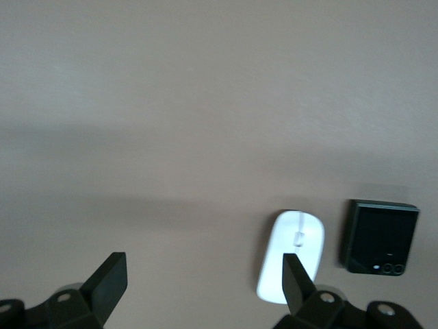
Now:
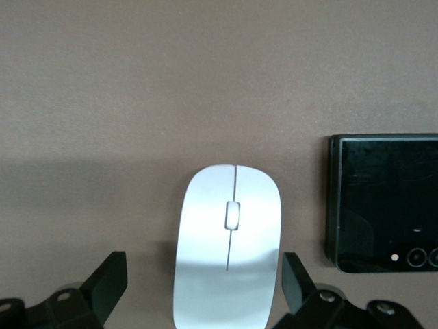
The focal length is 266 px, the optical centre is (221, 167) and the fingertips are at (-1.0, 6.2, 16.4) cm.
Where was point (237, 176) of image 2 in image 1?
[301, 218]
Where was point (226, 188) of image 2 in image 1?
[295, 224]
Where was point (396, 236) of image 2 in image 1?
[378, 256]
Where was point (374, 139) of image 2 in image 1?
[375, 206]
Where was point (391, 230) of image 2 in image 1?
[376, 253]
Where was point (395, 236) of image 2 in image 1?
[378, 256]
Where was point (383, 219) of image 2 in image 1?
[373, 247]
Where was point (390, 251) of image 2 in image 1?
[374, 263]
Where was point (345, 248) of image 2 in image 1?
[351, 259]
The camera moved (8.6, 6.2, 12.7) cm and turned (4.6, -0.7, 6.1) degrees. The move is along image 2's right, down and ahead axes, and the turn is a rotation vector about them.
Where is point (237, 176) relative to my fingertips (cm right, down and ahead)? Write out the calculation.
Same point in image 1: (301, 218)
Lens distortion: small
Corrected for the turn = (301, 218) rotated by (-4.6, 0.7, -6.1) degrees = (312, 231)
Disparity in x = 312 - 237 = 75 px
Pixels from centre = 312 - 221 = 91 px
Depth = (focal length × move right - pixels from centre × move ahead) / disparity = (266 × 8.6 - 91 × 12.7) / 75 = (2287.6 - 1155.7) / 75 = 1131.9 / 75 = 15.1 cm
Right of the camera = (x - centre x) × depth / focal length = (237 - 221) × 15.1 / 266 = 0.9 cm
Down from the camera = (y - centre y) × depth / focal length = (176 - 167) × 15.1 / 266 = 0.5 cm
Offset = (right, down, depth) - fingertips = (0.9, 0.5, 15.1) - (-1.0, 6.2, 16.4) = (1.9, -5.7, -1.3) cm
If I closed now, would that point be between the fingertips? no
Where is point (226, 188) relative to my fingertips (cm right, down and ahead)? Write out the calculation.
Same point in image 1: (295, 224)
Lens distortion: small
Corrected for the turn = (295, 224) rotated by (-4.6, 0.7, -6.1) degrees = (307, 238)
Disparity in x = 307 - 226 = 81 px
Pixels from centre = 307 - 221 = 86 px
Depth = (focal length × move right - pixels from centre × move ahead) / disparity = (266 × 8.6 - 86 × 12.7) / 81 = (2287.6 - 1092.2) / 81 = 1195.4 / 81 = 14.8 cm
Right of the camera = (x - centre x) × depth / focal length = (226 - 221) × 14.8 / 266 = 0.3 cm
Down from the camera = (y - centre y) × depth / focal length = (188 - 167) × 14.8 / 266 = 1.2 cm
Offset = (right, down, depth) - fingertips = (0.3, 1.2, 14.8) - (-1.0, 6.2, 16.4) = (1.3, -5.0, -1.6) cm
If I closed now, would that point be between the fingertips? no
